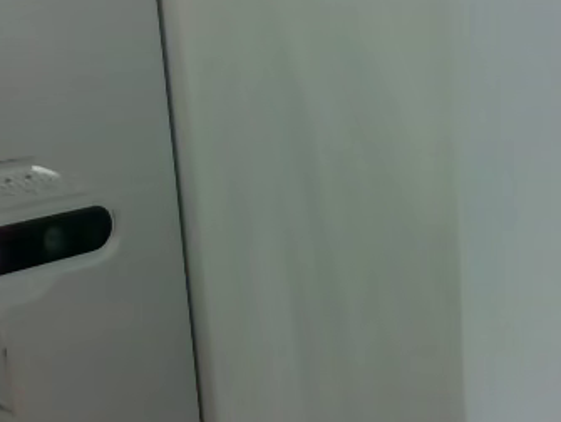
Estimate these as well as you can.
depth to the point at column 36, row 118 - 6.8 feet
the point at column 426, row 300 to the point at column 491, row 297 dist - 1.6 feet
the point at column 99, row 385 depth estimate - 7.2 feet
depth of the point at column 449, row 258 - 3.8 feet
